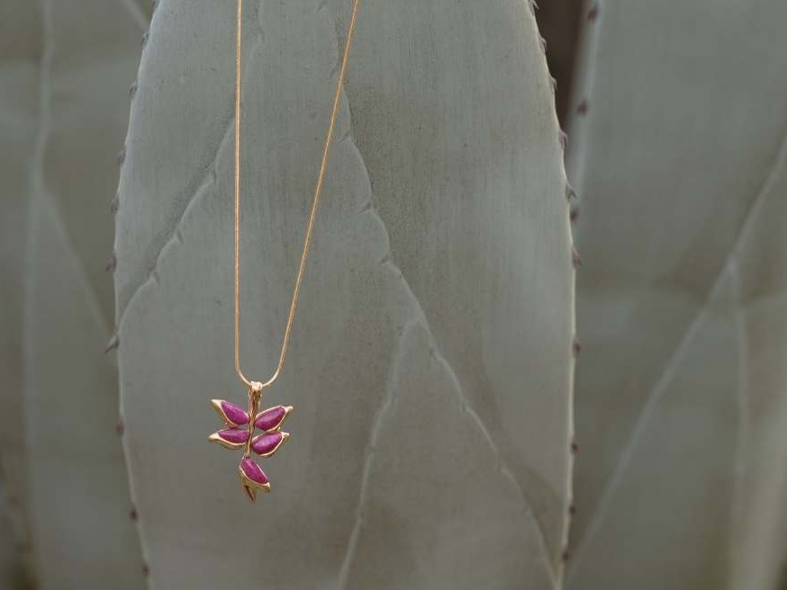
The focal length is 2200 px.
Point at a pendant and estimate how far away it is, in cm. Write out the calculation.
Pixel: (251, 436)
Endpoints: (249, 387), (254, 502)
Span in pixels = sqrt((254 - 249)^2 + (502 - 387)^2) = 115 px
Actual span ≈ 3.3 cm
Distance from the camera = focal length * actual span / span in pixels = 2200 * 3.3 / 115 = 63.1 cm
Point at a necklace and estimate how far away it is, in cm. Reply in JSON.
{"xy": [232, 416], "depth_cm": 62.9}
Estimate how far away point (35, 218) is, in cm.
73.5
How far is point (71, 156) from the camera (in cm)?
72.9
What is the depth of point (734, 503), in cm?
72.6
